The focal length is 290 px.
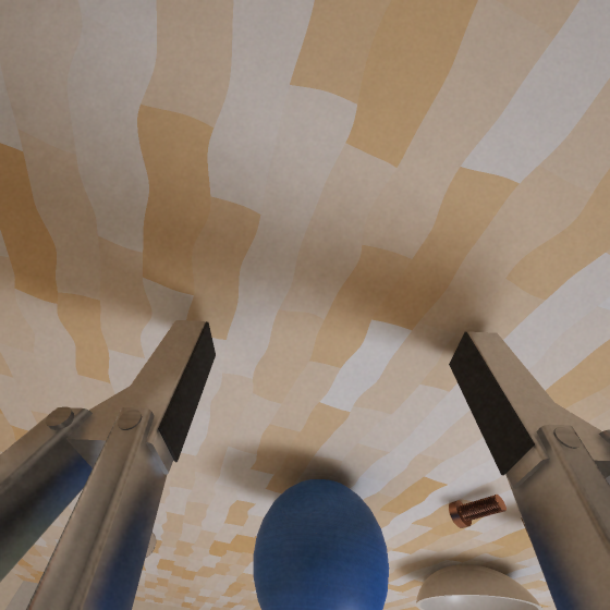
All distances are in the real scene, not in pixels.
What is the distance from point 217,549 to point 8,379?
0.244 metres

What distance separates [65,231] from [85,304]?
0.093 feet

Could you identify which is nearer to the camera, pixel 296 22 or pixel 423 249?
pixel 296 22

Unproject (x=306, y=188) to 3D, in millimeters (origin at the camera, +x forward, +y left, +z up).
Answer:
(75, 0, 30)

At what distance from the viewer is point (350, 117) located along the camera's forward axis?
65 mm

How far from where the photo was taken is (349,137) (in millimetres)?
68

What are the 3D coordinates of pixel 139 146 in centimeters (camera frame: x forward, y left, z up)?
(7.2, 4.1, 3.9)

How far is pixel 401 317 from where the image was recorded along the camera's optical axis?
9.7 cm

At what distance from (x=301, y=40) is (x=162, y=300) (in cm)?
8.2

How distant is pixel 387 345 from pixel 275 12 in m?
0.092

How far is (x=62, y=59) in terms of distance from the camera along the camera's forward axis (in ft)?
0.207

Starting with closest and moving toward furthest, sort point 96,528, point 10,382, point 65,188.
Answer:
point 96,528 → point 65,188 → point 10,382

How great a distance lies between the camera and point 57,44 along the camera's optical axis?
0.062 metres

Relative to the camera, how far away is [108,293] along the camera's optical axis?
0.332 ft

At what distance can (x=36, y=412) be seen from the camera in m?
0.153

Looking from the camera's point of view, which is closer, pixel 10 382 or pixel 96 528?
pixel 96 528

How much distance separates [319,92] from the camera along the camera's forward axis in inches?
2.48
